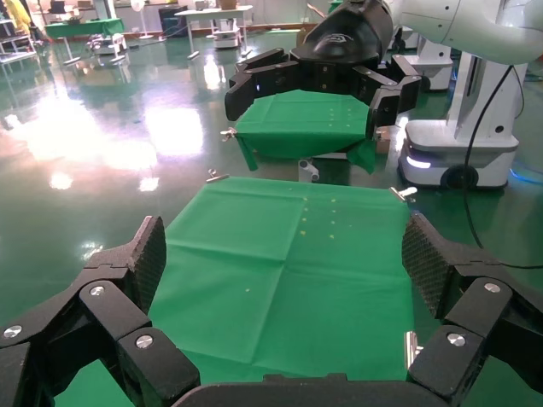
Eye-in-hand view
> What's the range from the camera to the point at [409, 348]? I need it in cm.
65.4 cm
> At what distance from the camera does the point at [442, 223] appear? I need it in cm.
223.5 cm
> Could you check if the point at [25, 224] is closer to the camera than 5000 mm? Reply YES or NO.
YES
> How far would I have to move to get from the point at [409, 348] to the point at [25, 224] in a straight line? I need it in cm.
245.7 cm
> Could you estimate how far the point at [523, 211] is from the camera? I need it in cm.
228.9 cm
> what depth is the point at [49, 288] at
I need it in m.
1.871 m
